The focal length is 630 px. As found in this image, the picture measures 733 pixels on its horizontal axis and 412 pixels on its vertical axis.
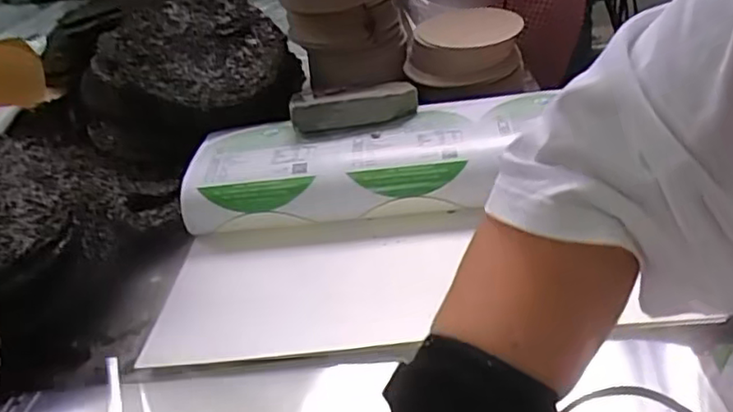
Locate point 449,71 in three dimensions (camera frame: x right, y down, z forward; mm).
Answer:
(115, -183, 861)

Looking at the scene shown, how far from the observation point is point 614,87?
26.6 cm

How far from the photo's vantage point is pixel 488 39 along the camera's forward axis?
80.2cm

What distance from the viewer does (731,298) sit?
275 millimetres

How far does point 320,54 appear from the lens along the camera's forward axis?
83.8 cm

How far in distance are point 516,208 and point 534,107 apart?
46.6cm

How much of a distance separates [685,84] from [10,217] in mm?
579

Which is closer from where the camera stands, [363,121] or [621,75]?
[621,75]

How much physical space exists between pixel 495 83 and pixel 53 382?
2.030ft

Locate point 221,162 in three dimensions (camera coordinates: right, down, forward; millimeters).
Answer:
(-161, -49, 721)

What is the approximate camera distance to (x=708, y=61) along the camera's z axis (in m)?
0.234

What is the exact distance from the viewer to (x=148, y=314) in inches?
25.67

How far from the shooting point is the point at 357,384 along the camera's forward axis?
0.516 meters

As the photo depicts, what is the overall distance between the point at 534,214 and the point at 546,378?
7.4 cm

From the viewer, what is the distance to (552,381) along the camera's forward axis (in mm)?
279

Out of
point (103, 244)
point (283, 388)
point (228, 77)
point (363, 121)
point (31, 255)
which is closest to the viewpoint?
point (283, 388)

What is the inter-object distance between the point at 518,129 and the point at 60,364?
512 mm

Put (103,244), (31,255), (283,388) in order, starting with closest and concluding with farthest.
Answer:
(283,388) < (31,255) < (103,244)

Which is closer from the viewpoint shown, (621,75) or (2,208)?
(621,75)

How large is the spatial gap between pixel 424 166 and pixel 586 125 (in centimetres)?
39.8

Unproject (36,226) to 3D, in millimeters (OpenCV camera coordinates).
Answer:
(-300, 19, 597)

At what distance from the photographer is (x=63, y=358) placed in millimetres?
593

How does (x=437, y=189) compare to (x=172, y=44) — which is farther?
(x=172, y=44)
